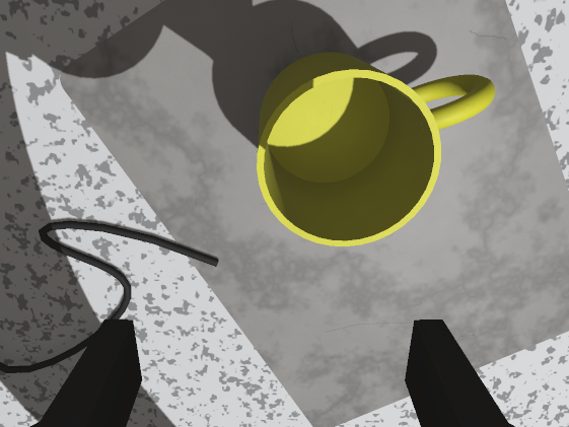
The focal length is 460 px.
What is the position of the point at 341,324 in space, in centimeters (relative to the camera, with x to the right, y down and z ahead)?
(4.0, 7.9, 32.9)

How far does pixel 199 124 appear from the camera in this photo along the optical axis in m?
0.268

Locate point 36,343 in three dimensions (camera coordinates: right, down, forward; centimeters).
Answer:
(-18.1, 9.4, 32.8)

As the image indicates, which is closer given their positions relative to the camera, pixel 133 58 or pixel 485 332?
pixel 133 58

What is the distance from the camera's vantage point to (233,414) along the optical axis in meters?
0.362

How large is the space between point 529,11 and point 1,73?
291 millimetres

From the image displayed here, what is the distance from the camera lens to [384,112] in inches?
10.44

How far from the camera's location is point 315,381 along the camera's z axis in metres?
0.351

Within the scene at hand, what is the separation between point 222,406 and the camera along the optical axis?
1.176 feet

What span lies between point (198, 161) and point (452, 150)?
0.153 metres

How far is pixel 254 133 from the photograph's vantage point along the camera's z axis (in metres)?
0.271

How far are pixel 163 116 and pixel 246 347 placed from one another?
175 mm

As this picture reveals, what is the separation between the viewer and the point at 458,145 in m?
0.279

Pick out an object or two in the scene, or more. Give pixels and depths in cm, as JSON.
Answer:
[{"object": "mug", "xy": [354, 146], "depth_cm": 27.3}]

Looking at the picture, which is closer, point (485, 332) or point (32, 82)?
point (32, 82)

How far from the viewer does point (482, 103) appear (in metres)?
0.200

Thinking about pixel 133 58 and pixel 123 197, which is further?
pixel 123 197

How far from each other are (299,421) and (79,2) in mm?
328
